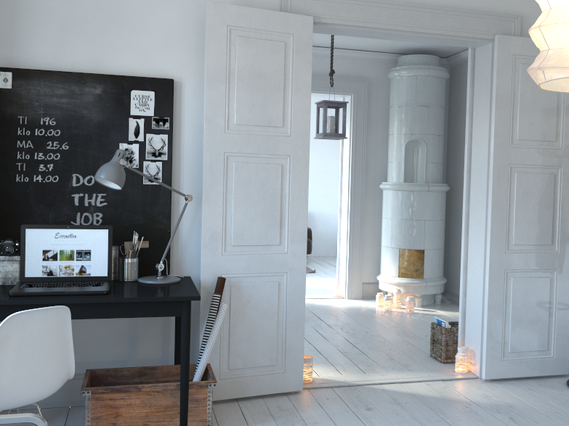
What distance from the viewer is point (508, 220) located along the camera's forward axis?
4299mm

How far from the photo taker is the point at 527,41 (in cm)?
426

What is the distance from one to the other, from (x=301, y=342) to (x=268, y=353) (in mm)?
221

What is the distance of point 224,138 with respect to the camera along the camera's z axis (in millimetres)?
3776

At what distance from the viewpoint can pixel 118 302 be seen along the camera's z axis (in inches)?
122

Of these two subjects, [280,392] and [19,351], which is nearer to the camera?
[19,351]

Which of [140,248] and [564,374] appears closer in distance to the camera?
[140,248]

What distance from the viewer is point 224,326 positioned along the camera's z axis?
12.6 ft

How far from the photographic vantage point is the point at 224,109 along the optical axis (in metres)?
3.77

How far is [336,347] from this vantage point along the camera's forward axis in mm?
5196

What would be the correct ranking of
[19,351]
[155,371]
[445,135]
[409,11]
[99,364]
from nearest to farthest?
[19,351] < [155,371] < [99,364] < [409,11] < [445,135]

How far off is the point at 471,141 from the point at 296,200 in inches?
58.8

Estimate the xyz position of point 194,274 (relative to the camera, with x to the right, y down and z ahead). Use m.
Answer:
(-0.54, 0.37, 3.94)

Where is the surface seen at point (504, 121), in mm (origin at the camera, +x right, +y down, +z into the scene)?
(1480, -615, 4251)

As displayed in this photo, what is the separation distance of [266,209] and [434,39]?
165cm

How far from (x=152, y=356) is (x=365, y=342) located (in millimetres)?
2074

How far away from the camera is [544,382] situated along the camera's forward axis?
4355 mm

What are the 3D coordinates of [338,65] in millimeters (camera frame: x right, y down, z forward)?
(605, -1659, 7196)

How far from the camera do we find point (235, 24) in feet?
12.3

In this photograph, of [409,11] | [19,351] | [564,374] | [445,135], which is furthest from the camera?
[445,135]

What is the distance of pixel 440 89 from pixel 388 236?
1697mm

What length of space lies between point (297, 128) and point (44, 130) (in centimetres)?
144

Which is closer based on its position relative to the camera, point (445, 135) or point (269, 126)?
point (269, 126)
